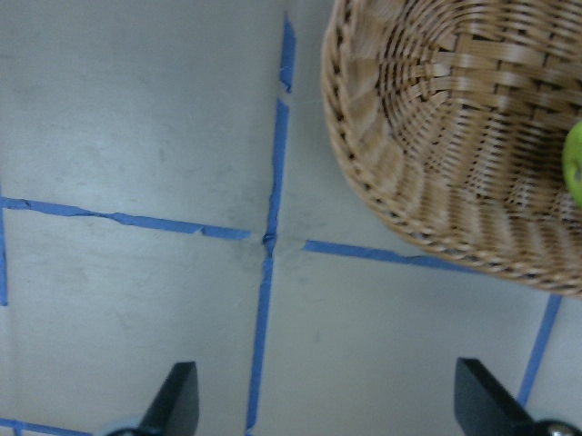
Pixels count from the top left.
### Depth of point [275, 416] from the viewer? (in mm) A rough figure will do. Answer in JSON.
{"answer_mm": 397}

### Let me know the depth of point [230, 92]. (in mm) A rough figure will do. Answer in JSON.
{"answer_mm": 315}

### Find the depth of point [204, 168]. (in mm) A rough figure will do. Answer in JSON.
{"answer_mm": 333}

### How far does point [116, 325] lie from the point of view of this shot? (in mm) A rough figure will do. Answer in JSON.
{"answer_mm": 382}

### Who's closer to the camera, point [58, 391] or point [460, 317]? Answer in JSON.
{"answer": "point [460, 317]"}

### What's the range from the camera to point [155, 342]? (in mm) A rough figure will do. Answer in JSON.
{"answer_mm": 384}

